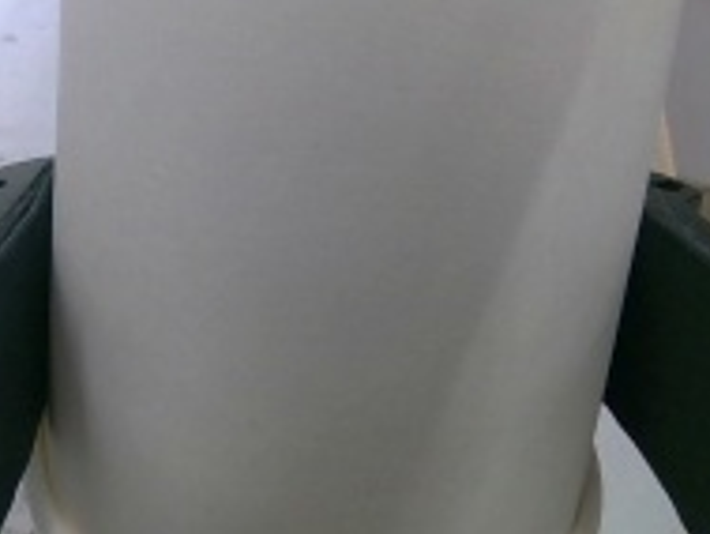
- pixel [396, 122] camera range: 2.6 inches
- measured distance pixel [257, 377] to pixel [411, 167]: 0.9 inches
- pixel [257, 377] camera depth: 2.9 inches
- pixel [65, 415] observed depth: 3.4 inches
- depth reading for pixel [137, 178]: 2.8 inches
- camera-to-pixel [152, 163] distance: 2.7 inches
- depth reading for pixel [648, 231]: 3.6 inches
